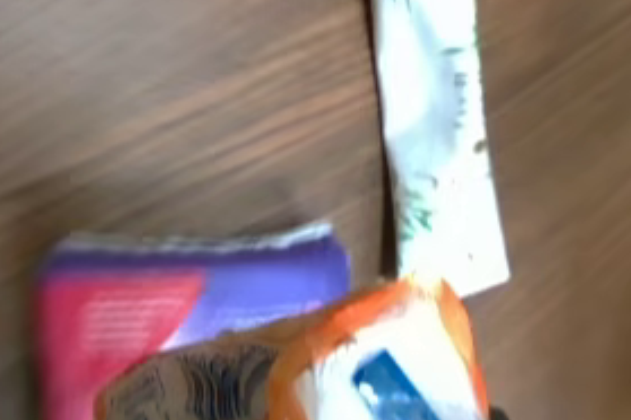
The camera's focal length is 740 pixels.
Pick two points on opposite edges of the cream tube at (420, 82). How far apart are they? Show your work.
Real span ≈ 5.0 cm
Opposite edges: (381, 87), (480, 76)
Apparent span = √((480 - 381)² + (87 - 76)²) = 100 px
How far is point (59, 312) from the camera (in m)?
0.283
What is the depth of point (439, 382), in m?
0.080
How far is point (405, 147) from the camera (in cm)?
35.9
